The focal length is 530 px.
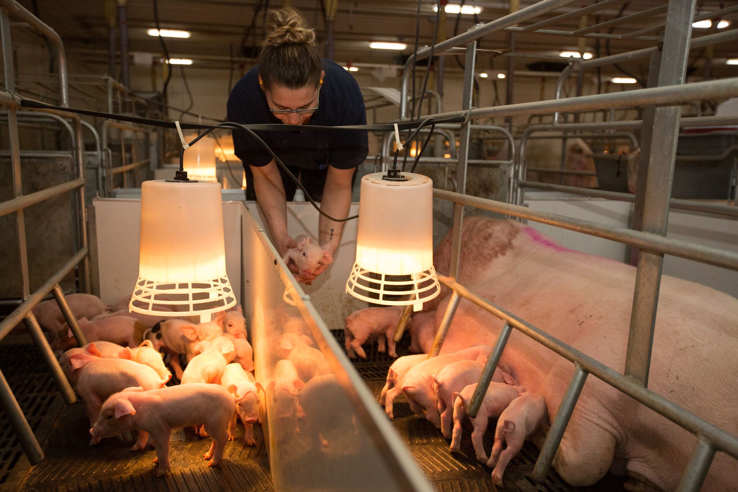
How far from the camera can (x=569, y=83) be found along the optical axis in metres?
10.7

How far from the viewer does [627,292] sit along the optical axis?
5.26ft

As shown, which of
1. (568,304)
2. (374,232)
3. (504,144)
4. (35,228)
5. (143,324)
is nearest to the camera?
(374,232)

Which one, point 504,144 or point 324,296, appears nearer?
point 324,296

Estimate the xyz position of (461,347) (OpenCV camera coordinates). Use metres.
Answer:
(0.33, 0.37, 1.93)

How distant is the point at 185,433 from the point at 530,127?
232 cm

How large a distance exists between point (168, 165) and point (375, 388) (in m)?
4.61

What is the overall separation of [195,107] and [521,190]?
9.46m

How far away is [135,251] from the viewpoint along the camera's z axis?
2.34 meters

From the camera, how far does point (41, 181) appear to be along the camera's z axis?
8.67 feet

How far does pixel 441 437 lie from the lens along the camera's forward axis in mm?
1589

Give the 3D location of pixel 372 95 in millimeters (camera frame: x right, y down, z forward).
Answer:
(32, -1281, 4535)

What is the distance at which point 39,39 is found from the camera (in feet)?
23.7

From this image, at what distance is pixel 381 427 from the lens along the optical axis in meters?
0.50

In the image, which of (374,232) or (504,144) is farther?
(504,144)

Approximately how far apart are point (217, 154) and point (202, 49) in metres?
3.95

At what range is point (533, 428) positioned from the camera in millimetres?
1426

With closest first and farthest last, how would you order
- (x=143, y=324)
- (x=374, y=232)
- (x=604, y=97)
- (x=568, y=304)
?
1. (x=604, y=97)
2. (x=374, y=232)
3. (x=568, y=304)
4. (x=143, y=324)

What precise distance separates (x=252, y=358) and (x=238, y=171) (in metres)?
3.82

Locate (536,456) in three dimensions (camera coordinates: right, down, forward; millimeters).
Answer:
(463, 583, 1479)

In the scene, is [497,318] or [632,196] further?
[632,196]

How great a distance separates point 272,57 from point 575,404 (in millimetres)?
1206

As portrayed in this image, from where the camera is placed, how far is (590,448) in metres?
1.31
